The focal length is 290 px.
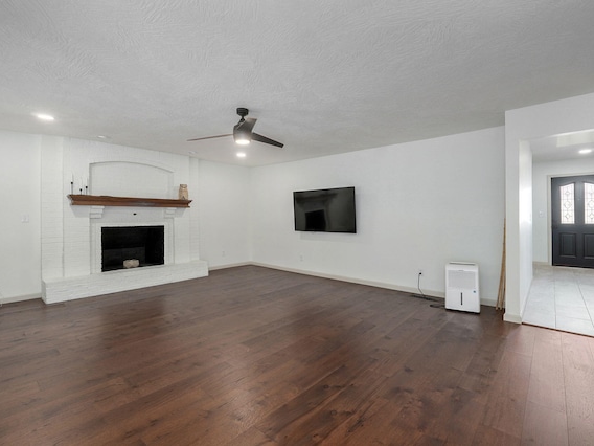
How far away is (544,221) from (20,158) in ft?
34.6

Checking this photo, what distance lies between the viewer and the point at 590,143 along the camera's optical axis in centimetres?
498

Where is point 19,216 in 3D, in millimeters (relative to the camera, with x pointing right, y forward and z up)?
(-4363, 4625, 107)

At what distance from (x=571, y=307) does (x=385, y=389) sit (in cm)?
367

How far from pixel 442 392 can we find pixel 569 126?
3.13 m

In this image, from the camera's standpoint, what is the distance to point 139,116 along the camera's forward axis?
148 inches

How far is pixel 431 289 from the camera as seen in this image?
16.0 feet

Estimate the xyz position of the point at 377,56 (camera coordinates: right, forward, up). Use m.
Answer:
(0.63, 2.34, 1.32)

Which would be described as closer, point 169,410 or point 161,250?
point 169,410

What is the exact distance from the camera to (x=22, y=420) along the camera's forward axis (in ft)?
6.34

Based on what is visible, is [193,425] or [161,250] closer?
[193,425]

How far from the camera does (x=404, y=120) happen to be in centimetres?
395

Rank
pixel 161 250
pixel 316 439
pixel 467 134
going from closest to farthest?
1. pixel 316 439
2. pixel 467 134
3. pixel 161 250

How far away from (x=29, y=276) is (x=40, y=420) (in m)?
3.85

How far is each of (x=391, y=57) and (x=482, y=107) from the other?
181cm

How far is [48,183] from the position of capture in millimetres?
4824

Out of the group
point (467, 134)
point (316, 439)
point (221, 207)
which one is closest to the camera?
point (316, 439)

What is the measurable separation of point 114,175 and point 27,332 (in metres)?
3.09

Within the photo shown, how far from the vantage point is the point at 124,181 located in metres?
5.70

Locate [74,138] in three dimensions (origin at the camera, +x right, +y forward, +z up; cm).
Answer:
(-378, 500, 143)

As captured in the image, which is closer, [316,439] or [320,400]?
[316,439]

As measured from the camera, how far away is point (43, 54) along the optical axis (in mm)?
2308

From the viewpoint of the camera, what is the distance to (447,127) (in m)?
4.23
